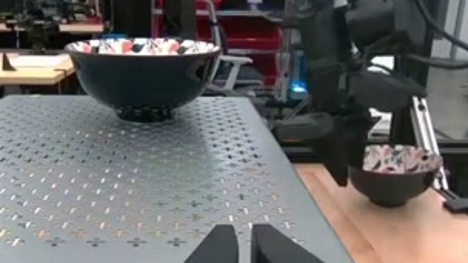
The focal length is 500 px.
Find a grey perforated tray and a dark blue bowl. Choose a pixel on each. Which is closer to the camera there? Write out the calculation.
Grey perforated tray: at (54, 205), depth ≈ 23.6 cm
Dark blue bowl: at (143, 83), depth ≈ 35.1 cm
Comparison: 23.6 < 35.1
Answer: grey perforated tray
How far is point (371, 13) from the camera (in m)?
0.520
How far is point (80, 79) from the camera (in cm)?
36.4
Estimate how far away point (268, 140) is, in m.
0.343
